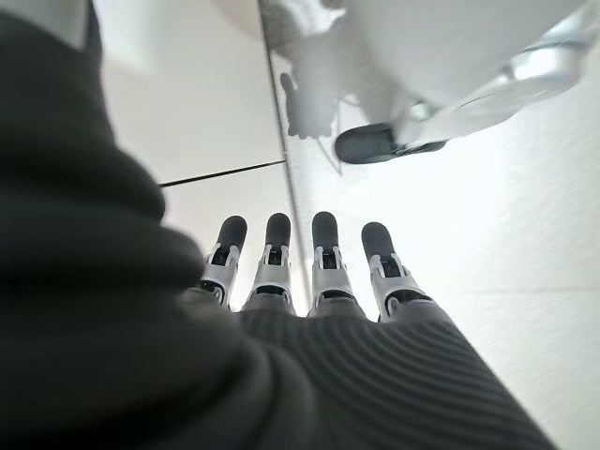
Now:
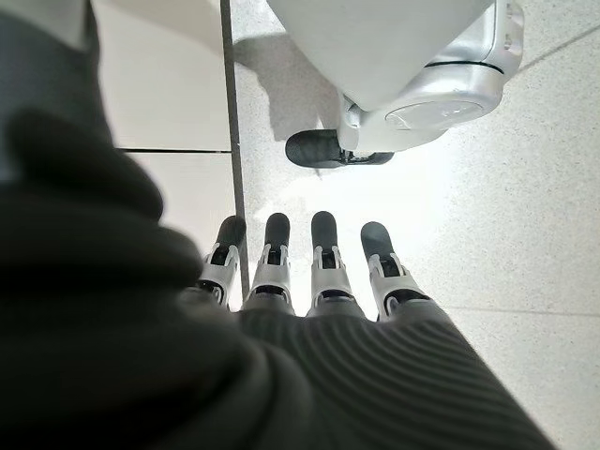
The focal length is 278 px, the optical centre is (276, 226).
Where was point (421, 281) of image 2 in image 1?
[492, 266]
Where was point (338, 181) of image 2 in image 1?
[391, 174]
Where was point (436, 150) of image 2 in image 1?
[494, 128]
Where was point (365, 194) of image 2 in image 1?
[420, 183]
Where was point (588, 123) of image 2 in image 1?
out of view
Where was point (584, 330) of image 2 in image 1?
out of view
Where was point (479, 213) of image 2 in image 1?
[550, 188]
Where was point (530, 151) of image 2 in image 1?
[597, 117]
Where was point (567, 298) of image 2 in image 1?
out of view
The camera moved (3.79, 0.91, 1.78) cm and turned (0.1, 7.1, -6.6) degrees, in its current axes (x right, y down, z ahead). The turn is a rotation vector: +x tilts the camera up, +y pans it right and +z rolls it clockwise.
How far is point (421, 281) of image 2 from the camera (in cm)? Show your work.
In image 1: (492, 266)
Lens distortion: small
With the camera's turn undone = (492, 266) rotated by (-0.1, -7.1, 6.6) degrees = (436, 284)
Disparity in x = 436 − 421 = 15 px
Pixels from centre = 436 − 276 = 160 px
Depth = (focal length × move right − pixels from centre × move ahead) / disparity = (278 × 3.79 − 160 × 1.78) / 15 = (1053.62 − 284.8) / 15 = 768.82 / 15 = 51.3 cm
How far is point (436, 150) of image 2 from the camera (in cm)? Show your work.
In image 1: (494, 128)
Lens distortion: small
With the camera's turn undone = (494, 128) rotated by (-0.1, -7.1, 6.6) degrees = (452, 158)
Disparity in x = 452 − 436 = 16 px
Pixels from centre = 452 − 276 = 176 px
Depth = (focal length × move right − pixels from centre × move ahead) / disparity = (278 × 3.79 − 176 × 1.78) / 16 = (1053.62 − 313.28) / 16 = 740.34 / 16 = 46.3 cm
